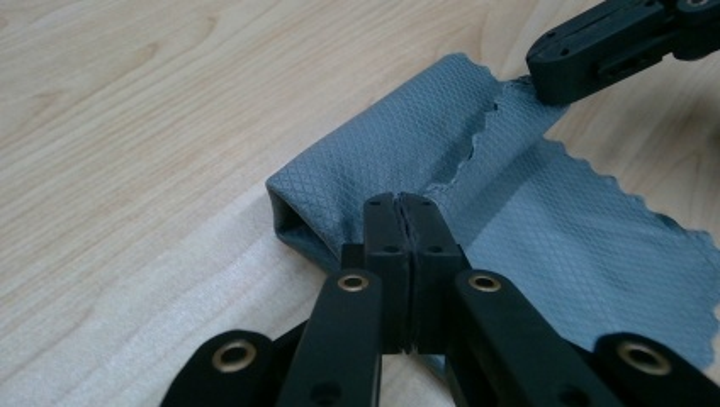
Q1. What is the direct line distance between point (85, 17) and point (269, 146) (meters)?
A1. 0.123 m.

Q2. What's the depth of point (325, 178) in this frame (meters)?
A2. 0.106 m.

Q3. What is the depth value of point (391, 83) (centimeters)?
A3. 18.3 cm.

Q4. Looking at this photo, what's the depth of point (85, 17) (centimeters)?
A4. 18.2 cm.

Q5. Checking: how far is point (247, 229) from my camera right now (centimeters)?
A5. 13.6 cm.

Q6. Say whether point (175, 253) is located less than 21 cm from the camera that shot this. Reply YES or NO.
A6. YES.

